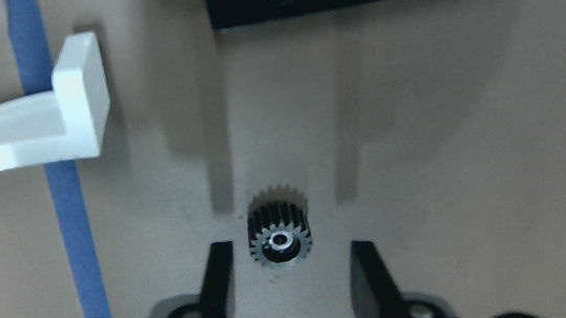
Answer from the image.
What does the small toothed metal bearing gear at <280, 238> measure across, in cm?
~2.0 cm

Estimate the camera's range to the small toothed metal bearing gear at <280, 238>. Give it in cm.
~16.6 cm

